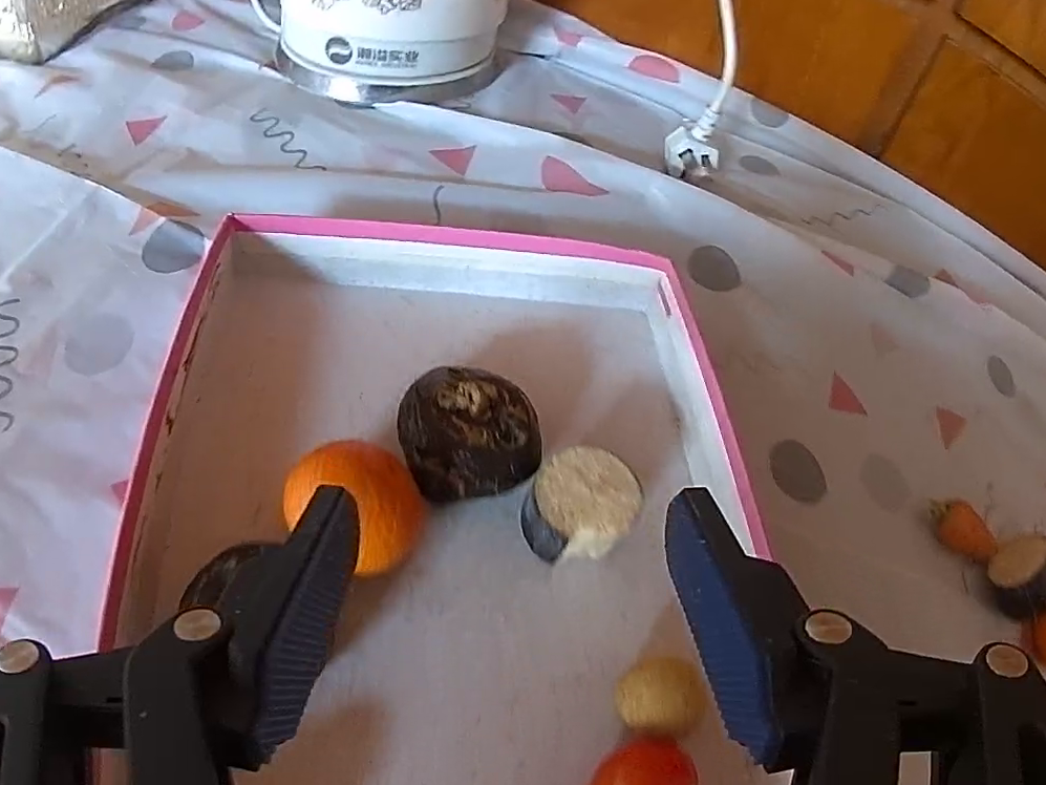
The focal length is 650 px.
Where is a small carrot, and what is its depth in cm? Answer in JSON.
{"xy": [961, 527], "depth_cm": 22.6}
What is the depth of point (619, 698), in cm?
15.8
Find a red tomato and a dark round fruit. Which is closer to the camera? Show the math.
Red tomato: pixel (646, 783), depth ~ 13.0 cm
Dark round fruit: pixel (465, 423), depth ~ 19.4 cm
Depths: 13.0 < 19.4
Answer: red tomato
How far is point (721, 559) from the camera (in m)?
0.088
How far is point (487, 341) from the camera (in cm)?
25.2
